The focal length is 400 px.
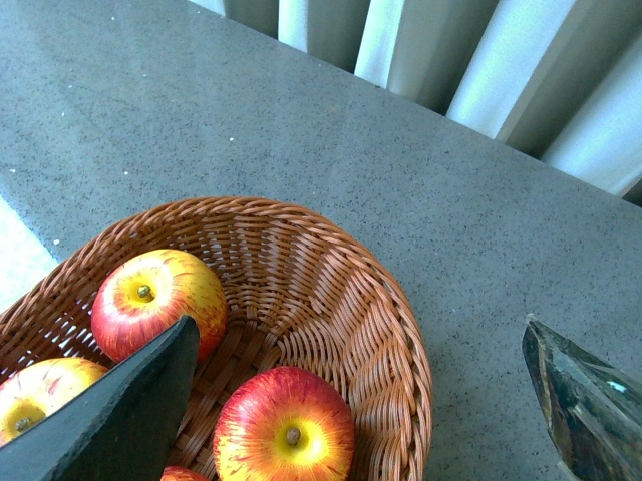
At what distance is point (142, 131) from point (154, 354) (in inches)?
15.99

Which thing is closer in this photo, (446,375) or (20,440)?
(20,440)

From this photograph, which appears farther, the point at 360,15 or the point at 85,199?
the point at 360,15

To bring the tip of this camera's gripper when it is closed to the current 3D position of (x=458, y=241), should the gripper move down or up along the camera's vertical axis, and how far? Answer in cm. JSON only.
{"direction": "up", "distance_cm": 2.6}

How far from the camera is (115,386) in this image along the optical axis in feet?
0.235

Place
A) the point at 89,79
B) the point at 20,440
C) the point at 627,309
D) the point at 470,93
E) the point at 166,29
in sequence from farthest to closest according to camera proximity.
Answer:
the point at 166,29, the point at 89,79, the point at 470,93, the point at 627,309, the point at 20,440

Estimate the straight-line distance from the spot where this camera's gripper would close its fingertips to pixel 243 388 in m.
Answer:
0.126

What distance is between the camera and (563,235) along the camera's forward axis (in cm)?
40.4

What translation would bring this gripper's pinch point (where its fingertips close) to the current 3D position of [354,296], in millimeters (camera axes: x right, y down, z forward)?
(13, 10, 150)

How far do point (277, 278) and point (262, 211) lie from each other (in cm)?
5.1

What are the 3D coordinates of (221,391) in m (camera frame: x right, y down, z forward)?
(-0.064, 0.094, 0.257)

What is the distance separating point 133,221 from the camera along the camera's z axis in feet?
0.871

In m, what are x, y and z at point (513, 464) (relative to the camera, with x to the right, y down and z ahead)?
(0.133, 0.151, 0.274)

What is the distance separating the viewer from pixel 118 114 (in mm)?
439

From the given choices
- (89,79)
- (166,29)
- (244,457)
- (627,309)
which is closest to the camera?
(244,457)

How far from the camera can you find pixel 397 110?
1.640 feet

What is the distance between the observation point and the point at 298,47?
530 mm

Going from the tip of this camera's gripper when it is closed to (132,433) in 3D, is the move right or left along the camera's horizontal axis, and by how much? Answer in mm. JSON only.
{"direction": "left", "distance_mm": 39}

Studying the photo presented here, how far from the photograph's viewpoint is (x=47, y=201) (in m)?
0.356

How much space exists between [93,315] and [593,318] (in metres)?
0.391

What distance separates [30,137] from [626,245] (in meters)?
0.619

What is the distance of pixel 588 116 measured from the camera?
392 mm

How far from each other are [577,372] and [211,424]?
0.221 meters

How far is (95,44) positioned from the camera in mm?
516

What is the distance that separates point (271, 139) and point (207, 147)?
6.9 centimetres

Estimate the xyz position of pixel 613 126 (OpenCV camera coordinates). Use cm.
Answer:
(28.4, -11.5, 38.3)

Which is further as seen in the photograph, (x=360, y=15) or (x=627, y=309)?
(x=360, y=15)
